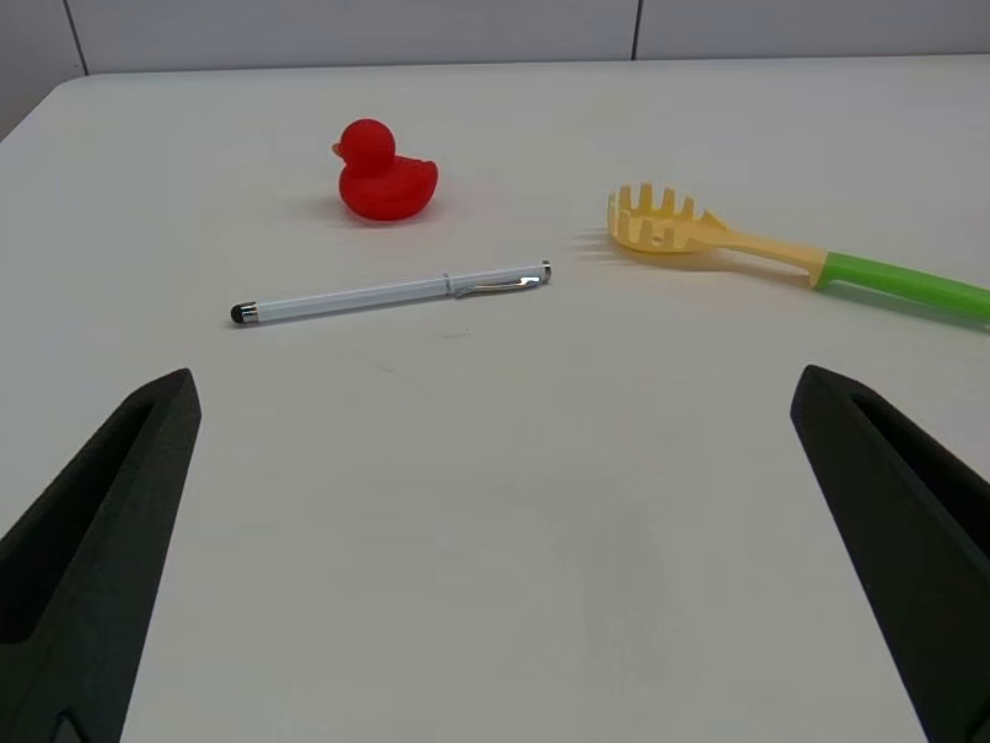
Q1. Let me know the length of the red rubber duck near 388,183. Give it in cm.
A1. 5.2cm.

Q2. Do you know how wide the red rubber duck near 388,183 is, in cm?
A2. 3.4cm.

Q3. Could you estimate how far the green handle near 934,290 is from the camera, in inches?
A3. 12.7in.

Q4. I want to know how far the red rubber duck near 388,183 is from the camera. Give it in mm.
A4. 389mm.

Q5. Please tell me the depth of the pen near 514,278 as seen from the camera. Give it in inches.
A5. 13.8in.

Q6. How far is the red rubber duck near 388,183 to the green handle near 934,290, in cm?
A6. 24.6cm.

